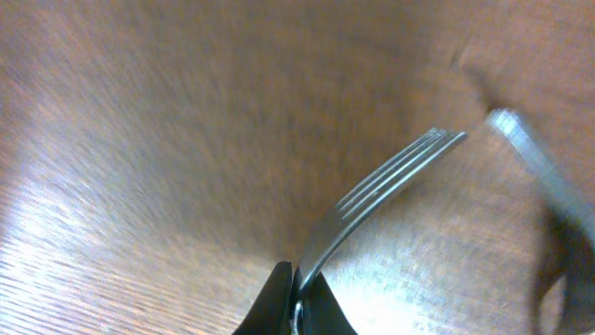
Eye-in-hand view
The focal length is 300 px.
what depth is the spot at column 229, row 152 at About 0.106 m.
Let me know whether the spot at column 237, row 173 is farther from the camera than 0.05 m. Yes.
What is the depth value of the spot at column 335, row 301? About 0.068 m.
How far from the camera would you say the spot at column 374, row 37 is? About 0.099 m.
How far does the spot at column 237, row 173 sit from the spot at column 255, row 134? About 0.015 m.
For this image, determine the depth of the spot at column 143, row 152. About 0.107 m.
What distance separates the spot at column 438, row 33 from the camera? About 0.096 m.
Tell me the distance from the viewpoint to the spot at column 255, row 134. About 0.105 m.
